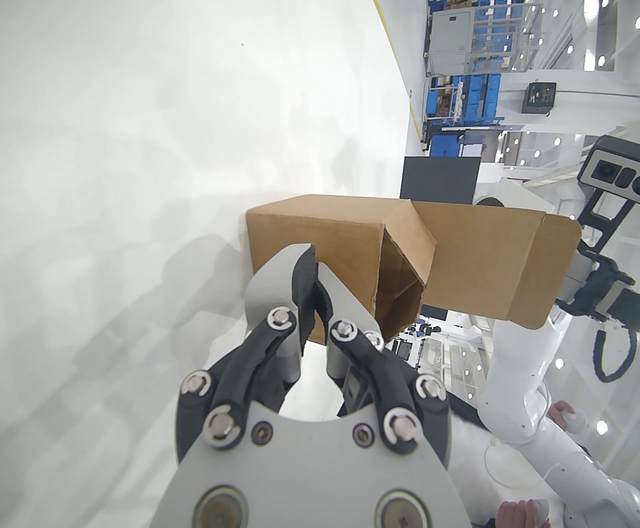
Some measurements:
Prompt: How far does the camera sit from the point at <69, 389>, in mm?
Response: 79 mm from the camera.

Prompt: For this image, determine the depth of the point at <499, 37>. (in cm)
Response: Maybe 422.1 cm.

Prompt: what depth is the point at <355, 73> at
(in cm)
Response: 25.0 cm, roughly.

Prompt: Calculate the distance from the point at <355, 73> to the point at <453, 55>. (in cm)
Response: Roughly 647.3 cm.

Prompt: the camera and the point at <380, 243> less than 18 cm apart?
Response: Yes

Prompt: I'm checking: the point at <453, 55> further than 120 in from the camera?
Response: Yes

